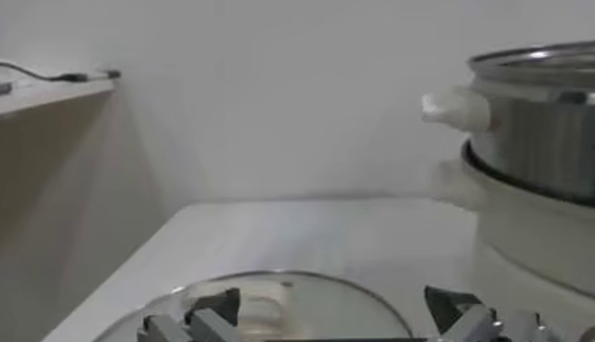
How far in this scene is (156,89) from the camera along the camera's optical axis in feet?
2.40

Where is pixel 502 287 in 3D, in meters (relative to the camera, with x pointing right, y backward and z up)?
(0.148, -0.325, -0.084)

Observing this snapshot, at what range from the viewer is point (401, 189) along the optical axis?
0.71m

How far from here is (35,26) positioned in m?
0.74

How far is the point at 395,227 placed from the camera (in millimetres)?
599

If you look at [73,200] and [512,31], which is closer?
[512,31]

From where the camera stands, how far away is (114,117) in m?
0.75

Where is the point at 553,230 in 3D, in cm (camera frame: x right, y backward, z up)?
(15.4, -27.2, -3.6)

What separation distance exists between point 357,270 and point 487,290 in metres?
0.18

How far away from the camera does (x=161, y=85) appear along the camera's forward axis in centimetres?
72.8

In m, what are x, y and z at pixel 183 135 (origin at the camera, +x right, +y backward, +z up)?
(-0.181, -0.744, 0.056)

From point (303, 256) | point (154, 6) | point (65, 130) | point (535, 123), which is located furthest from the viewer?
point (65, 130)

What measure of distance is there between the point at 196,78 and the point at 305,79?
0.557ft

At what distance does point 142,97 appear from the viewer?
73.9cm

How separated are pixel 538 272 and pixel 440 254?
229mm

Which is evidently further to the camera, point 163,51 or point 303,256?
point 163,51

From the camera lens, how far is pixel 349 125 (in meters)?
0.70

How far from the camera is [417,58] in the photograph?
0.66 metres

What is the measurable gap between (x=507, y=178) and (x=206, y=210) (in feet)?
1.69

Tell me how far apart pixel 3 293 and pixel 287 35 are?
0.72m

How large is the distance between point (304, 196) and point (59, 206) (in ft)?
1.42

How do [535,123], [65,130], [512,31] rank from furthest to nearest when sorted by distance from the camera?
[65,130] → [512,31] → [535,123]

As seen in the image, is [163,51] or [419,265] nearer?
[419,265]
